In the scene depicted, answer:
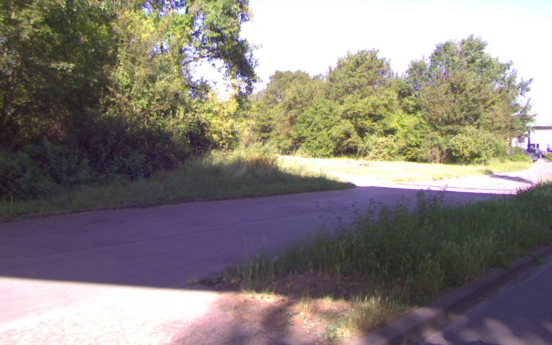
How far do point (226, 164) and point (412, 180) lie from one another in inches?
330

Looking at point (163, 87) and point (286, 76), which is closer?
point (163, 87)

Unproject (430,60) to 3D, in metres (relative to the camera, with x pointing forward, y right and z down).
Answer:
(45.95, 16.53, -11.63)

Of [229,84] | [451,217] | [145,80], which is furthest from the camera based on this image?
[229,84]

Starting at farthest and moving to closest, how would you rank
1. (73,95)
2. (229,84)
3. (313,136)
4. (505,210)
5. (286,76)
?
1. (286,76)
2. (313,136)
3. (229,84)
4. (73,95)
5. (505,210)

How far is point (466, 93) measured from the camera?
1359 inches

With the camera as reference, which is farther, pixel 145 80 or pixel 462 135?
pixel 462 135

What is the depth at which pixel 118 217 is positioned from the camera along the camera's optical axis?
23.0 ft

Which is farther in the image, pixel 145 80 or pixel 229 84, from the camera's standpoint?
pixel 229 84

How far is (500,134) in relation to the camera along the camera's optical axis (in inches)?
1423

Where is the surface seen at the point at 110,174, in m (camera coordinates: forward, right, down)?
(10.23, -4.27, 0.07)

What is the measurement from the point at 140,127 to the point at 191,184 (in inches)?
112

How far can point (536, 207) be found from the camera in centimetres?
882

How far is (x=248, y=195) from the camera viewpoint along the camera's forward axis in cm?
1029

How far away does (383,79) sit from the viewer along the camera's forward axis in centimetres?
4710

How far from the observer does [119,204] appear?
307 inches

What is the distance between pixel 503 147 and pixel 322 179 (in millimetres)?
27494

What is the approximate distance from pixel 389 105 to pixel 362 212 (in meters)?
33.8

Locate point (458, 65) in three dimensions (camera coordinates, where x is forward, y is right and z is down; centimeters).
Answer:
(4278, 1807, -1034)

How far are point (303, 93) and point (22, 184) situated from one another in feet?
139

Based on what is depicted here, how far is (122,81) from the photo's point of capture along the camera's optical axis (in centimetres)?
1166

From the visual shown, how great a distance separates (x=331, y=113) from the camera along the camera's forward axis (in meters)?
45.0

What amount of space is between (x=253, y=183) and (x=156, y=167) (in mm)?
3072
